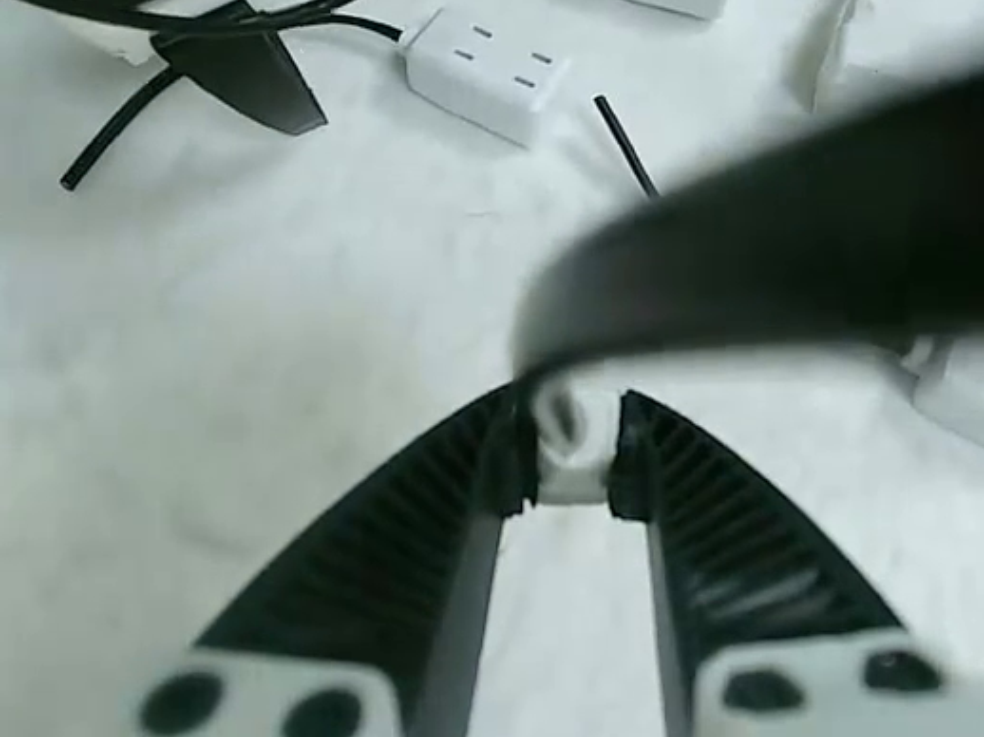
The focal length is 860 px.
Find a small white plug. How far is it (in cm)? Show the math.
Position in the image: (483, 73)
Endpoints: (410, 36), (549, 101)
Apparent size = √((549 - 410)² + (101 - 36)²) = 153 px
Physical size ≈ 5.1 cm
Depth = focal length × physical size / apparent size = 860 × 5.1 / 153 = 28.7 cm
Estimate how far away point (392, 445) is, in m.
0.236
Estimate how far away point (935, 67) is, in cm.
28.3
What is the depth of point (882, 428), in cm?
25.1
